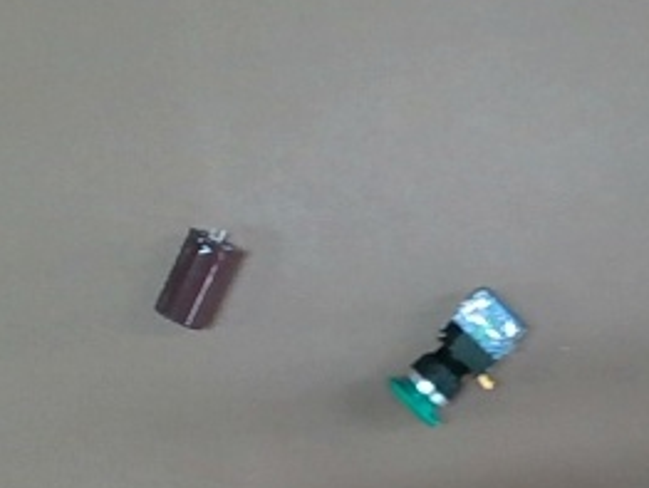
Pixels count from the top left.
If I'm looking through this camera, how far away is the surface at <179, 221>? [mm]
565

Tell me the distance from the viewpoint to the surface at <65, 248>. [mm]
574

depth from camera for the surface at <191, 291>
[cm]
54.3

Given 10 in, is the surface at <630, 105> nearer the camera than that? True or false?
False.

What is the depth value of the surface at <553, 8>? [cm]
53.6

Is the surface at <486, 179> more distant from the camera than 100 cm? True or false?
False.

